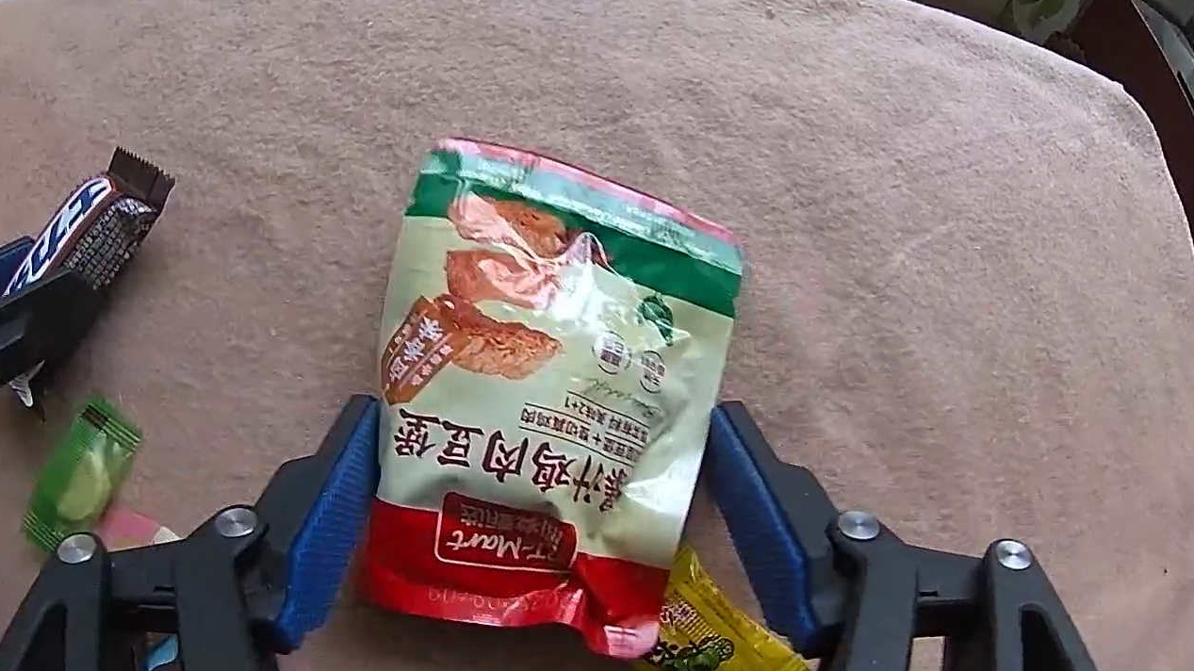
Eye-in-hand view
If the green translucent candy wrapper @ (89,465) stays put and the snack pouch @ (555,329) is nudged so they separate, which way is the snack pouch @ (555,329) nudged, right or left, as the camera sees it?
right
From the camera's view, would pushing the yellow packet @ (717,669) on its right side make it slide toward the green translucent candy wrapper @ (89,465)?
yes
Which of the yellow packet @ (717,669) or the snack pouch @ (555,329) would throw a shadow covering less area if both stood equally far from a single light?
the yellow packet
